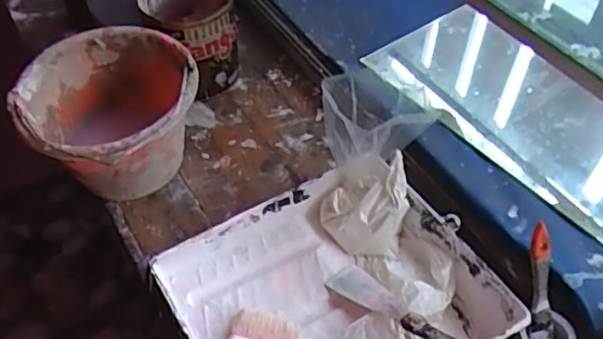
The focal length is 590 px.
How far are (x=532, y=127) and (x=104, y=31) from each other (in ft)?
2.16

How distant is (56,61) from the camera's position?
0.85 m

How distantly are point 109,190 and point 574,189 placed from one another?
0.65m

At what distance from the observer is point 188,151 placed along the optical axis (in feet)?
2.99

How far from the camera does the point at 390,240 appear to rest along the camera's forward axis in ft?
2.49

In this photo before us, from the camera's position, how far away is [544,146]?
864 millimetres

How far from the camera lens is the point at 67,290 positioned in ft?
5.18

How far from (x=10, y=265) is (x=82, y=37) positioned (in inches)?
42.25

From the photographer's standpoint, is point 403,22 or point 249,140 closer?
point 249,140

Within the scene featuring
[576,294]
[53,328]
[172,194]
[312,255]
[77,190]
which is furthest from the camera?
[77,190]

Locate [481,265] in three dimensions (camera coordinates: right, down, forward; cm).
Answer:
(20.9, 11.2, 70.1)

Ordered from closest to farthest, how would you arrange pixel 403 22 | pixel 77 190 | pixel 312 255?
pixel 312 255 → pixel 403 22 → pixel 77 190

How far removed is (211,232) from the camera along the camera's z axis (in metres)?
0.73

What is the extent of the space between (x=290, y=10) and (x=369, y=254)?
0.53m

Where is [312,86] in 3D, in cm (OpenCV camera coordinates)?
(1.7, -14.1, 100.1)

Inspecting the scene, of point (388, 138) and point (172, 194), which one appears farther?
point (172, 194)

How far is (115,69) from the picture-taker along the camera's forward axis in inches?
34.63

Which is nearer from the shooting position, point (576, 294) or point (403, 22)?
point (576, 294)

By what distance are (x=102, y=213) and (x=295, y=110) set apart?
0.98m

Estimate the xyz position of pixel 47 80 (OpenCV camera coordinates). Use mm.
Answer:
(-370, -130, 829)

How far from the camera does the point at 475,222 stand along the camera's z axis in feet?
2.47

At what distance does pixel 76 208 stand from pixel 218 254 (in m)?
1.13

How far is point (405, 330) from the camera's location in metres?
0.68
